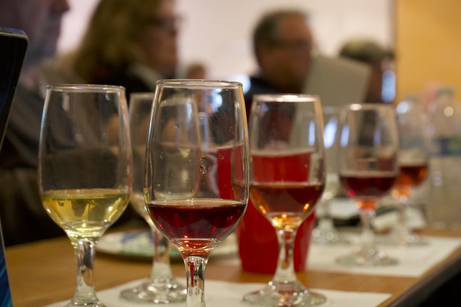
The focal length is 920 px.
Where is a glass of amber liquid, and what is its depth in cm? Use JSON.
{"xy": [286, 183], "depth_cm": 76.4}
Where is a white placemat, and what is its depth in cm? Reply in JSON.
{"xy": [235, 296], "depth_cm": 75.0}
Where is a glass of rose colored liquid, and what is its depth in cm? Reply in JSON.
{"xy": [161, 244], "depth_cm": 78.0}
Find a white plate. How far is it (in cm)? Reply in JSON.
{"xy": [146, 245], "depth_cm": 93.3}
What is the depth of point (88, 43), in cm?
181.4
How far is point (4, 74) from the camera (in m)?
0.63
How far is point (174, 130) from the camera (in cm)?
63.7
